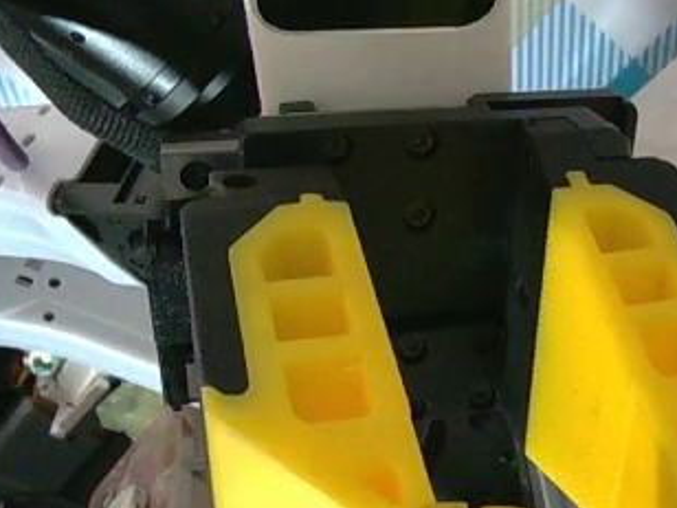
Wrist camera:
> what depth is pixel (427, 407) at
7.2 inches.
> Would you say pixel (394, 93) lies more than 10 inches from where the camera is?
Nope.
> I'm trying to figure out if pixel (225, 317) or pixel (598, 240) is closer to the camera. Which?
Pixel (225, 317).
